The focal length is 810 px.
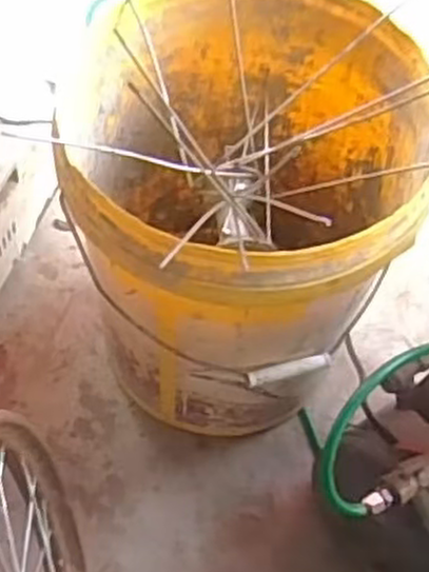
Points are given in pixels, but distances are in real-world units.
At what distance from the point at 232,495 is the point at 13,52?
1.893 ft

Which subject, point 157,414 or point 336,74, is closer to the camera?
point 336,74

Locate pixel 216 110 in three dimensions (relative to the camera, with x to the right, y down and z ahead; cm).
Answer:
(0.0, -18.0, 86.4)

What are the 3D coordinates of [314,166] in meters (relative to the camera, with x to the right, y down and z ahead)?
(0.104, -0.124, 0.893)

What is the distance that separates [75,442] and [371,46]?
0.497 m

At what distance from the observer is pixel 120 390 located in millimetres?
918

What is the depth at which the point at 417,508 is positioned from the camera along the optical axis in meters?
0.670

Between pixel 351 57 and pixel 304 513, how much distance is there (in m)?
0.454

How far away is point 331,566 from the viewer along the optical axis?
0.826m

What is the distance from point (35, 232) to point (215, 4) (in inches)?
14.91

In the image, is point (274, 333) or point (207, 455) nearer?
point (274, 333)

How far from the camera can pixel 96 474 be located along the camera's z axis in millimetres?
862

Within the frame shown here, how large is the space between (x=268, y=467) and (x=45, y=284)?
352mm

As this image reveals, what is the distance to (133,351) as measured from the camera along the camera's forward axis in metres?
0.794

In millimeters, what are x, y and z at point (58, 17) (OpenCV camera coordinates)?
(-209, -354, 1096)

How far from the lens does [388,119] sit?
77.9cm

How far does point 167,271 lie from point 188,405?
0.256 metres

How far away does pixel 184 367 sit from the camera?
0.753 m

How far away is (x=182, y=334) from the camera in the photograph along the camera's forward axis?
71.2cm

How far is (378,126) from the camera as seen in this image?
2.597ft

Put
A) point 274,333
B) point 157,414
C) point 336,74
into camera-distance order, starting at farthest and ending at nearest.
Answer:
point 157,414 > point 336,74 > point 274,333

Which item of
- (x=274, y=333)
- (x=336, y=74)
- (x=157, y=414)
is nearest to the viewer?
(x=274, y=333)
